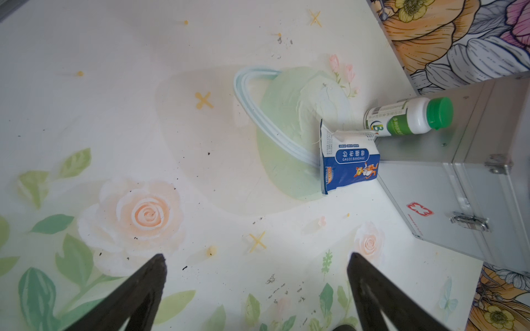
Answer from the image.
Counting only the direction the gripper points, the red cross emblem located at [415, 206] is ahead of the jaw tips by 0.21 m.
The silver first-aid case located at [455, 179] sits 0.25 m from the camera.
Lining my fingers up with the silver first-aid case located at [455, 179] takes a sideways move of 0.27 m to the right.
Taken left-right from the claw, the red cross emblem located at [415, 206] is located 0.29 m to the right.
